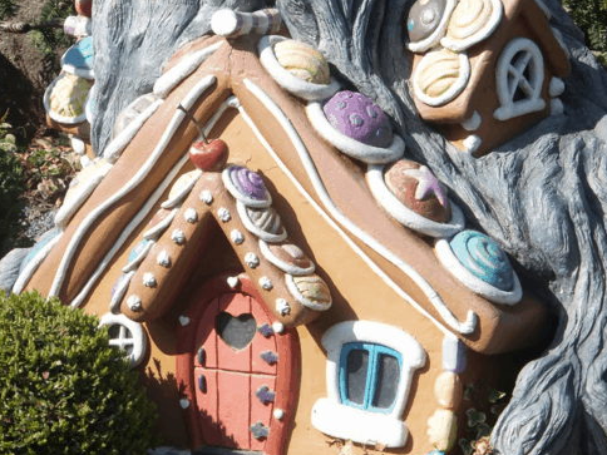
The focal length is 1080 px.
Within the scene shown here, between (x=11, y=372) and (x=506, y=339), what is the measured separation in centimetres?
240

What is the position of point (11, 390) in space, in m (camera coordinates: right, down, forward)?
(-1.36, 0.76, 5.02)

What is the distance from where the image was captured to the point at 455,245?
542 centimetres

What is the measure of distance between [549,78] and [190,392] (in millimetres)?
2714

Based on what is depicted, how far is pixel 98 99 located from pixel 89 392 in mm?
2109

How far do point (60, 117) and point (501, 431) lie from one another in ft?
11.5

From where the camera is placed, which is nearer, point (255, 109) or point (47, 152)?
point (255, 109)

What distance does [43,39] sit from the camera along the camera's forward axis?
35.6 ft

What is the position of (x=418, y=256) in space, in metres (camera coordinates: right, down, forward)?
(0.57, 0.14, 5.34)

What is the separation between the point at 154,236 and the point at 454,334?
1.62 metres

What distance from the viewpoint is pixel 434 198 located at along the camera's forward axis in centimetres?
543

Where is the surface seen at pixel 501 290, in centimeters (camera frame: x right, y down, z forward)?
(98, 31, 534)

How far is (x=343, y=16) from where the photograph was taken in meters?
5.82

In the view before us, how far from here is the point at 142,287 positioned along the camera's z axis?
18.3 feet

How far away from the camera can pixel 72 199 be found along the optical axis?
595 centimetres

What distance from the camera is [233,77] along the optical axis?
5.56m

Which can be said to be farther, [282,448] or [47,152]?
[47,152]

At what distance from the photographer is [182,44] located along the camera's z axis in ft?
19.8

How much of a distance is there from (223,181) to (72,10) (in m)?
6.10

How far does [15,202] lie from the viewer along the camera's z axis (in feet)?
26.6

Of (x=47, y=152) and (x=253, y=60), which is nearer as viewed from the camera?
(x=253, y=60)
